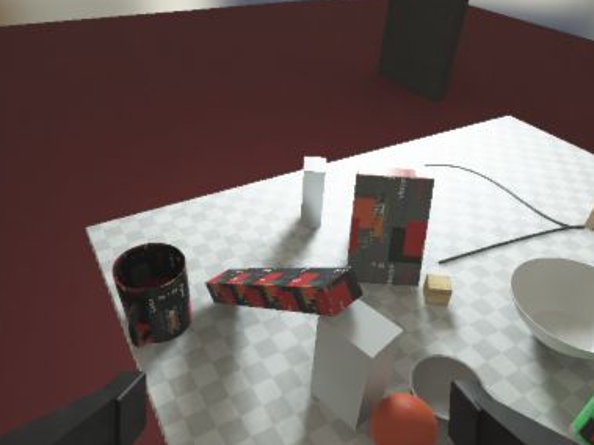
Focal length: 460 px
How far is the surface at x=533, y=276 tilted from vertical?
36°.
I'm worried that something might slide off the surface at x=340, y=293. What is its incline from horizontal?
56°.
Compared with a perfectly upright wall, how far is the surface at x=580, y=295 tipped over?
42°.
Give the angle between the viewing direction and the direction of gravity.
54°.
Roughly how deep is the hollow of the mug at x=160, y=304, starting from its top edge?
9.2 centimetres.
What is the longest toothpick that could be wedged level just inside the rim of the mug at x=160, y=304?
8.2 centimetres.
